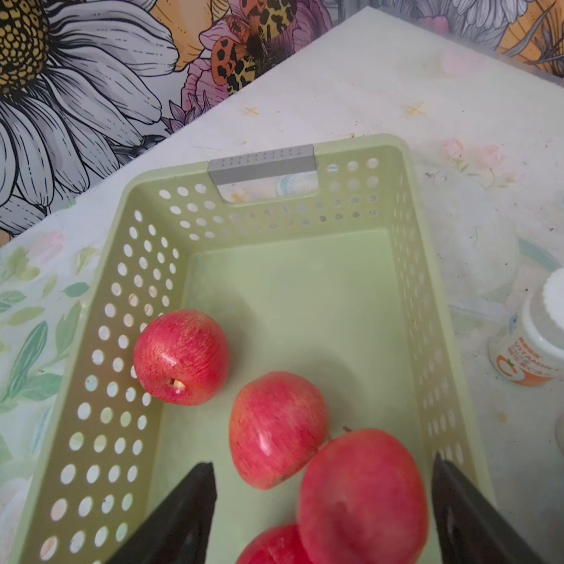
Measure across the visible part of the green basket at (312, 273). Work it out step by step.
Actual size ≈ 21.1 cm
Edges: (58, 399), (445, 306)
Size in the image = √((445 − 58)² + (399 − 306)²) = 398 px
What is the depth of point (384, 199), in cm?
25.6
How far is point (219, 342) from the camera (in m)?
0.222
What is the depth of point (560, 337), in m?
0.159
